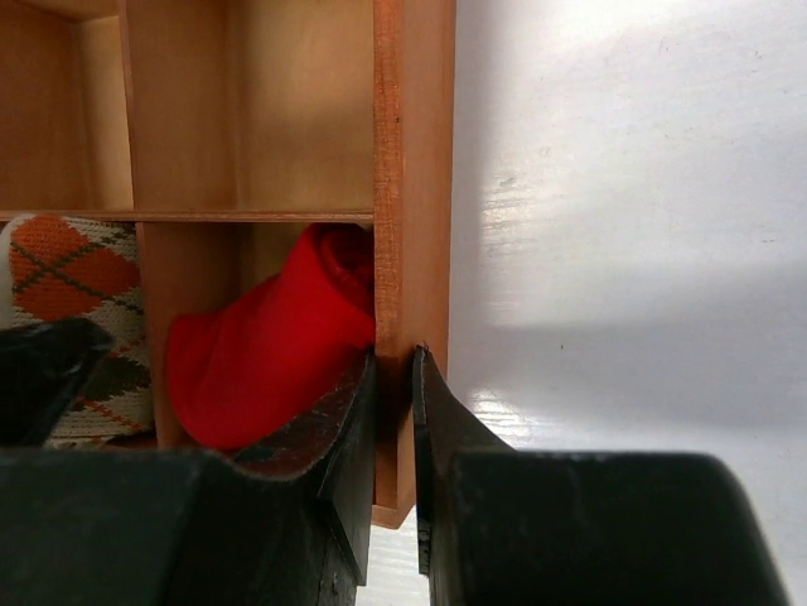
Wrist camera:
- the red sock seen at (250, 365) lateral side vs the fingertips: left
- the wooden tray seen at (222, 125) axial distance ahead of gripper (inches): 4
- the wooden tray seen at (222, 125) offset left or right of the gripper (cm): 7 left
